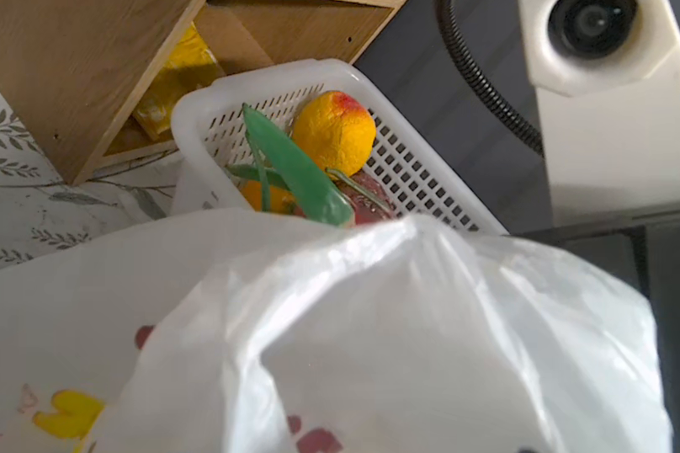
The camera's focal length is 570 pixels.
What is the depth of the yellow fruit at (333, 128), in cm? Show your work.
Physical span ≈ 6.5 cm
Edge pixels: (305, 104), (368, 159)
Span in the image = √((368 − 305)² + (159 − 104)²) = 84 px
Depth = focal length × physical span ÷ span in the image = 570 × 6.5 ÷ 84 = 44.1 cm
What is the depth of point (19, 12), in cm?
35.7
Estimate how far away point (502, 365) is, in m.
0.097
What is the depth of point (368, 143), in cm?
46.5
